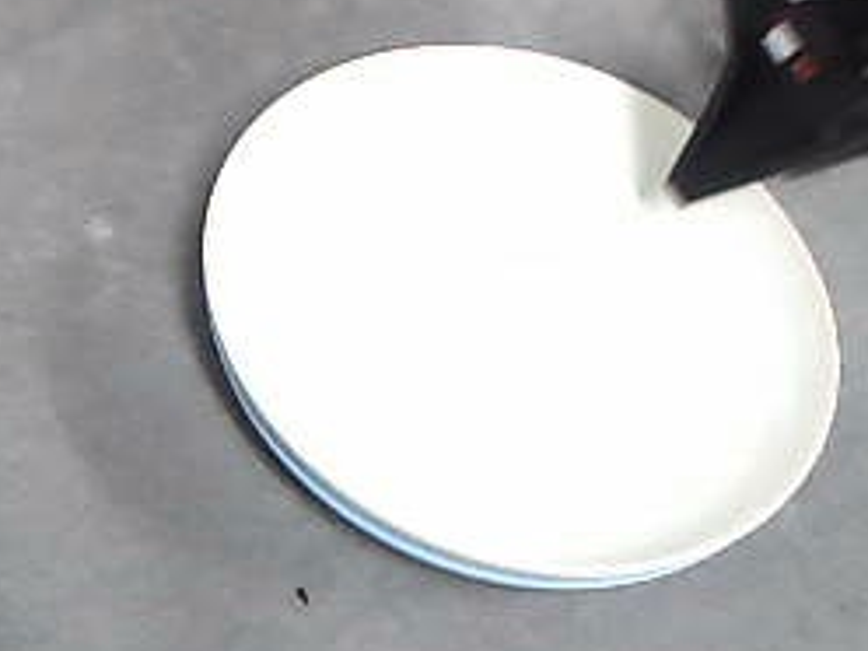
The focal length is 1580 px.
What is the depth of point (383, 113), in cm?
53.1
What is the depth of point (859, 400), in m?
0.532
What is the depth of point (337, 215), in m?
0.511
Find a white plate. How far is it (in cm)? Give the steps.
Position in the image: (544, 372)
Edges: (277, 103), (744, 531)
Apparent span = √((744 - 277)² + (531 - 103)²) = 633 px
Actual span ≈ 20.3 cm
Distance from the camera = focal length × actual span / apparent span = 1580 × 20.3 / 633 = 50.7 cm
